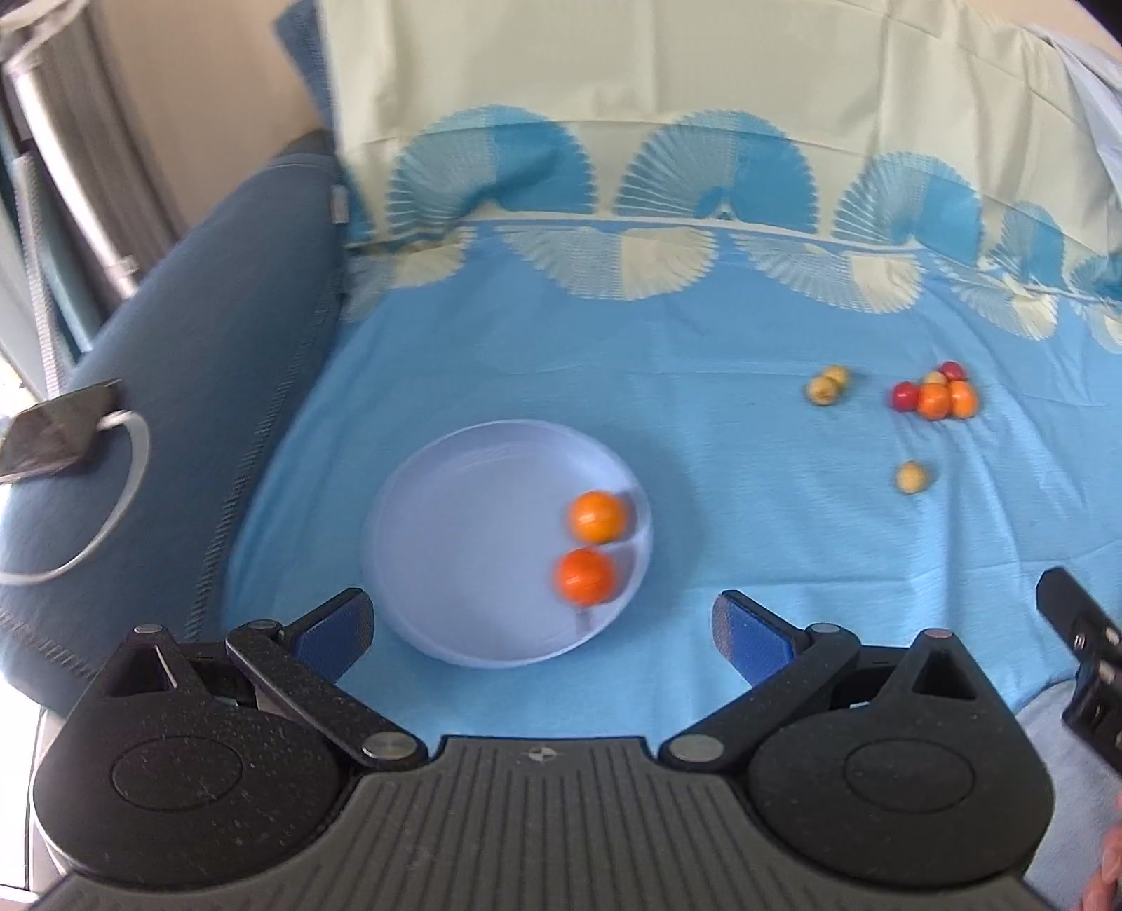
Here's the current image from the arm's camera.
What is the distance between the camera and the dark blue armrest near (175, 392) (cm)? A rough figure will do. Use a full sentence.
Looking through the camera, the dark blue armrest near (175, 392) is about 31 cm away.
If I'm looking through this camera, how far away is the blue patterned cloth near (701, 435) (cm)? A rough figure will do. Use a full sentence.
The camera is separated from the blue patterned cloth near (701, 435) by 41 cm.
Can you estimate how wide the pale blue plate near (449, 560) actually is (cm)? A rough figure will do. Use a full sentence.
The pale blue plate near (449, 560) is roughly 20 cm across.
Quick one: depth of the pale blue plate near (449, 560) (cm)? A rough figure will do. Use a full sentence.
Looking through the camera, the pale blue plate near (449, 560) is about 36 cm away.
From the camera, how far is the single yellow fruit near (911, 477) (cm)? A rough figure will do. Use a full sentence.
The distance between the lens and the single yellow fruit near (911, 477) is 35 cm.
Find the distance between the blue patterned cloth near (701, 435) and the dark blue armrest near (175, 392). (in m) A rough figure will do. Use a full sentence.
A string stretched from the blue patterned cloth near (701, 435) to the dark blue armrest near (175, 392) would measure 0.42 m.
